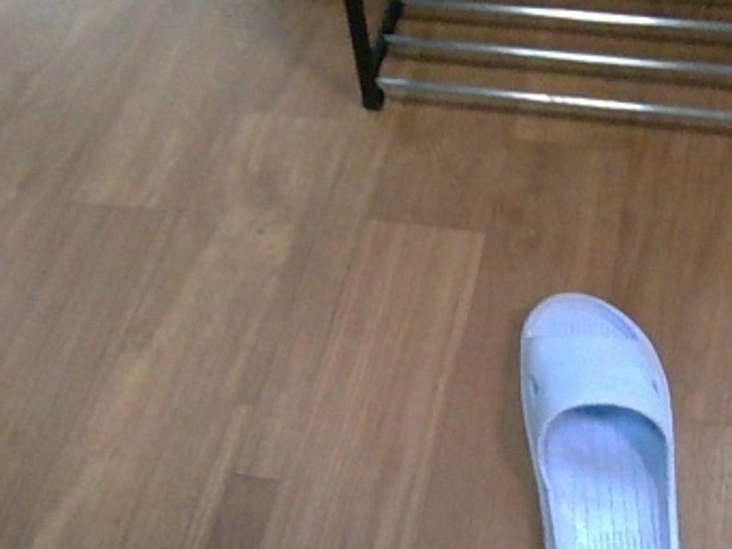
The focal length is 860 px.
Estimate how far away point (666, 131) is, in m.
0.740
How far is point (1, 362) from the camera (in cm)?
66.8
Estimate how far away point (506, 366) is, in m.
0.626
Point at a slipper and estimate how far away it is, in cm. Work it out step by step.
Location: (573, 441)
Opposite edges: (536, 473), (674, 454)
Apparent size = √((674 − 536)² + (473 − 454)²) = 139 px
Real size ≈ 9.2 cm
Distance = focal length × real size / apparent size = 860 × 9.2 / 139 = 56.9 cm
